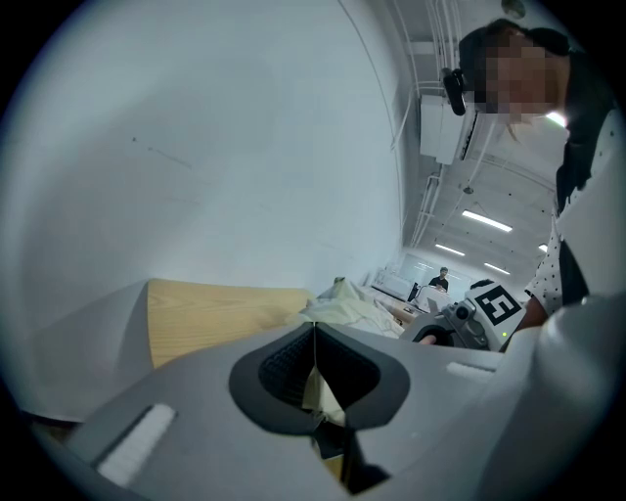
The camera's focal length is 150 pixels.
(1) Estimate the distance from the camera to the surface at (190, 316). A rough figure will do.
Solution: Approx. 8 in.
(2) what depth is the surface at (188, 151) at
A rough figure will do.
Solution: Approx. 8 in.
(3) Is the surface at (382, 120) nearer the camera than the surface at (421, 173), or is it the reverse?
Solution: The surface at (382, 120).
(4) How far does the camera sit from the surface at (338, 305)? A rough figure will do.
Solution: Approx. 10 in.
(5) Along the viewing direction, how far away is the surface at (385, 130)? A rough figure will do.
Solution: Approx. 36 in.
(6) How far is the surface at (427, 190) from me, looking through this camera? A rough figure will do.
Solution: Approx. 89 in.
